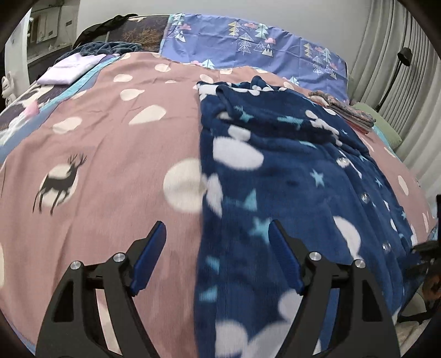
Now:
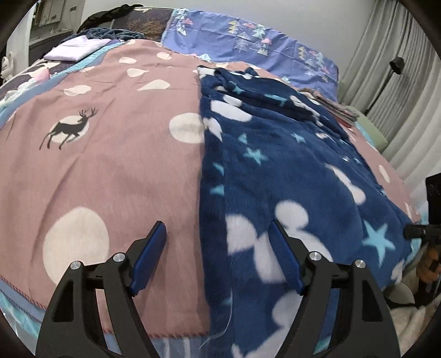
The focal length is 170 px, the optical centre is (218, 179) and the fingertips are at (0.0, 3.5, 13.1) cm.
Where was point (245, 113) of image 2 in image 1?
[255, 151]
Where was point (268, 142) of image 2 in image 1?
[283, 196]
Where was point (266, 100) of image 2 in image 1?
[279, 125]
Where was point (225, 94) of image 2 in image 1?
[231, 125]
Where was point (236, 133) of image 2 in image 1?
[243, 191]
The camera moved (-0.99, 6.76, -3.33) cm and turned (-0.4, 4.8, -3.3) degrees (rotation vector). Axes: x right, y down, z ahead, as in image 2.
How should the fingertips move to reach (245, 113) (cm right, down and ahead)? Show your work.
Match in image 1: (255, 151)
Lens distortion: too large to triangulate
Depth ≈ 24.1 cm
Right of the camera ≈ 4.1 cm
Down from the camera ≈ -10.0 cm
Offset = (right, down, depth) - fingertips = (4.1, -10.0, 24.1) - (0.0, 3.5, 13.1) = (4.1, -13.5, 11.0) cm
Between the fingers? no
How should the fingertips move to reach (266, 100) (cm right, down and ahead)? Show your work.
Match in image 1: (279, 125)
Lens distortion: too large to triangulate
Depth ≈ 29.3 cm
Right of the camera ≈ 9.3 cm
Down from the camera ≈ -15.2 cm
Offset = (right, down, depth) - fingertips = (9.3, -15.2, 29.3) - (0.0, 3.5, 13.1) = (9.3, -18.7, 16.2) cm
Between the fingers? no
